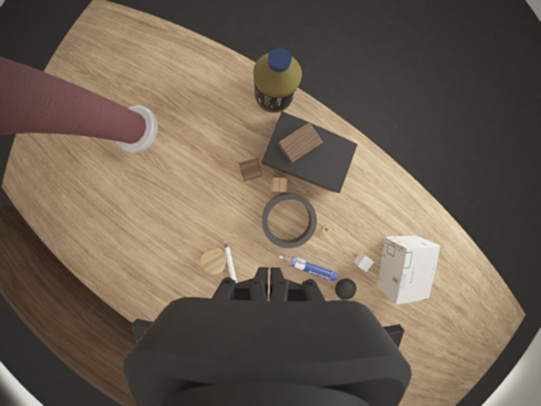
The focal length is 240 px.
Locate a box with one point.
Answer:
(317, 161)

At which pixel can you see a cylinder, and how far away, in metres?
(213,260), 0.407 metres

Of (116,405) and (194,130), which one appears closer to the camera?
(194,130)

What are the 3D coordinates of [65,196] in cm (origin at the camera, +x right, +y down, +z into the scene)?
(-47.0, -1.5, 40.4)

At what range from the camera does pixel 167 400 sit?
35mm

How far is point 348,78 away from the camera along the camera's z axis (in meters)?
1.11

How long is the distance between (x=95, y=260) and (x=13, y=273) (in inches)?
10.76

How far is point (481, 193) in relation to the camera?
1213 mm

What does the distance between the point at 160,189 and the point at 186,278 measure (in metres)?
0.18

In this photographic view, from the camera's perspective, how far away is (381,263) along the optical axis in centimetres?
44.0

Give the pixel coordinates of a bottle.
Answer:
[275, 80]

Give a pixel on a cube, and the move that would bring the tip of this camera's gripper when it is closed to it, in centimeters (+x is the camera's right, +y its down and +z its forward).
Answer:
[250, 169], offset (-3.1, -10.5, 23.6)

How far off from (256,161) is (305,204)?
0.359ft

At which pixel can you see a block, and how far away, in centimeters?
[299,142], 34.3 centimeters

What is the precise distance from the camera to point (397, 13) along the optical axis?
3.486 feet

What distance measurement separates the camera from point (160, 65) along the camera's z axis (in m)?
0.39

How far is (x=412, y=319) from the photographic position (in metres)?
0.47

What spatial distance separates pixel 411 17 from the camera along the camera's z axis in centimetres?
106.6

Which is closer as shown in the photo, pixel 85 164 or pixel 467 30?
pixel 85 164

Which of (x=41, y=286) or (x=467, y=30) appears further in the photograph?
(x=467, y=30)

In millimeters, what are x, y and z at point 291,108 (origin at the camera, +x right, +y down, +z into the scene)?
(37, -170, 406)

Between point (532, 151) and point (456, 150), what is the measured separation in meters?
1.29
